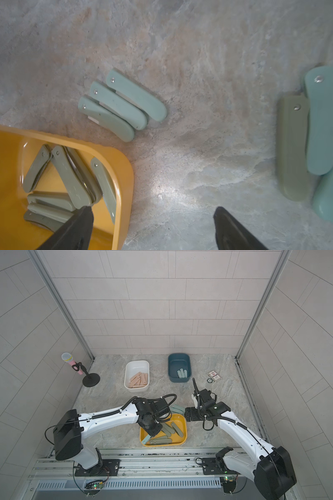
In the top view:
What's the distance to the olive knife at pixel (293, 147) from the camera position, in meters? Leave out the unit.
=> 0.140
